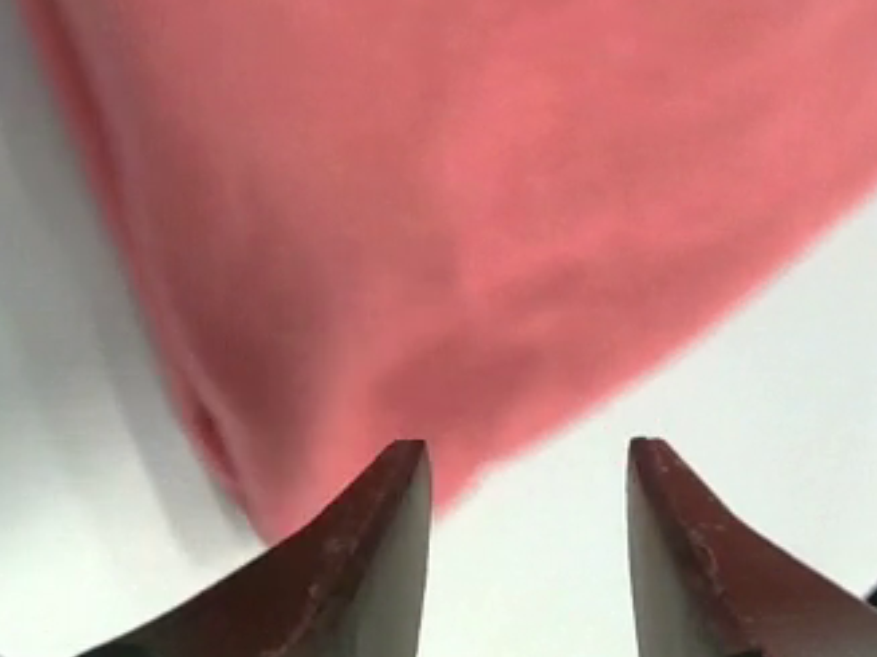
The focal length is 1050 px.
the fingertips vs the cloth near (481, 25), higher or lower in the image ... lower
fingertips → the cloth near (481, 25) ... 59 mm
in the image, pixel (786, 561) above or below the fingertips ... below
